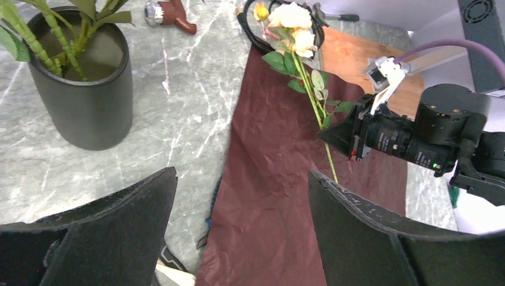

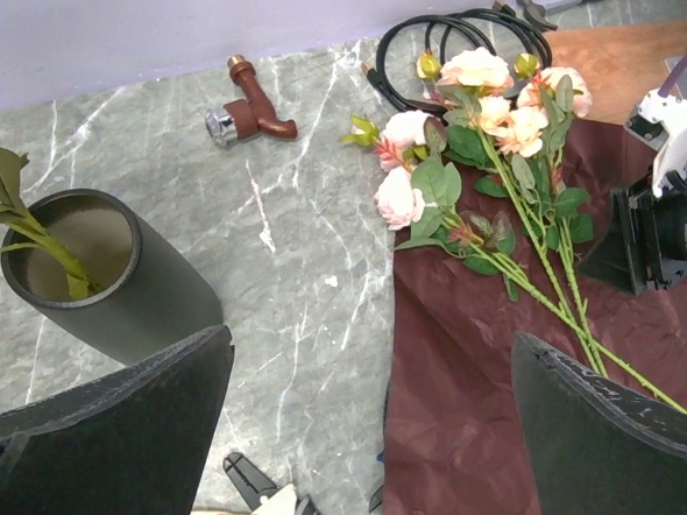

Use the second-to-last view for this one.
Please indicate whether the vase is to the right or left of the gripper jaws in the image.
left
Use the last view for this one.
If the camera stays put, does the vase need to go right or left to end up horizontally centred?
right
